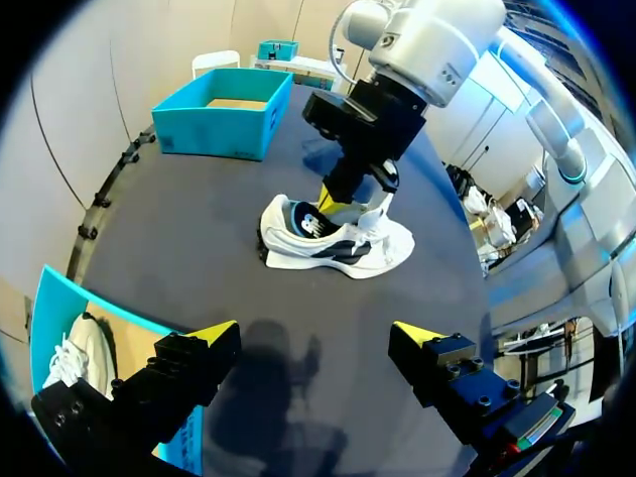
Seen from the camera, of the spot at x=491, y=283 and the spot at x=410, y=213 the further one is the spot at x=491, y=283.
Going straight from the spot at x=410, y=213 to the spot at x=491, y=283 covers 0.603 m.
A straight line from the spot at x=404, y=393 to the spot at x=446, y=156 would be 2.561 m long.
